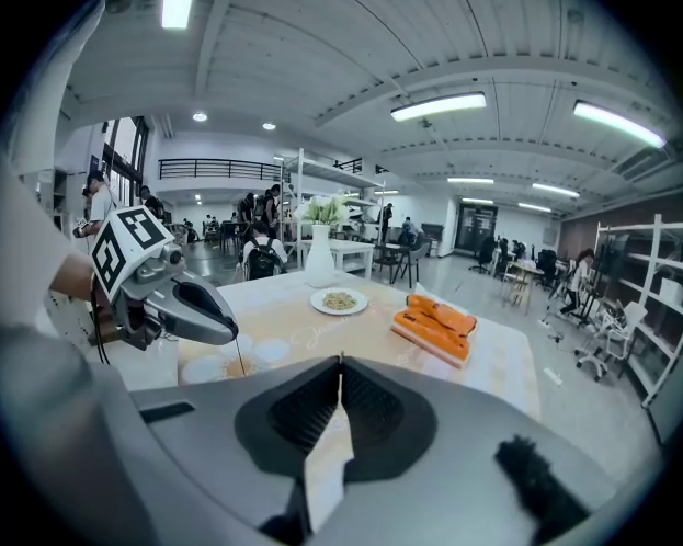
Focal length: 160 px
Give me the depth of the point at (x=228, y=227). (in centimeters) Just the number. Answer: 350.8
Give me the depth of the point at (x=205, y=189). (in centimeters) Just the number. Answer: 393.2
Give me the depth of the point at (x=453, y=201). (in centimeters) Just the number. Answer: 500.4
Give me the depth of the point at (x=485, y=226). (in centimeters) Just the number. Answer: 466.3
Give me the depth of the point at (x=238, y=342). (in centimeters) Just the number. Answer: 26.9
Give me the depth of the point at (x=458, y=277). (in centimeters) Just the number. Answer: 338.4
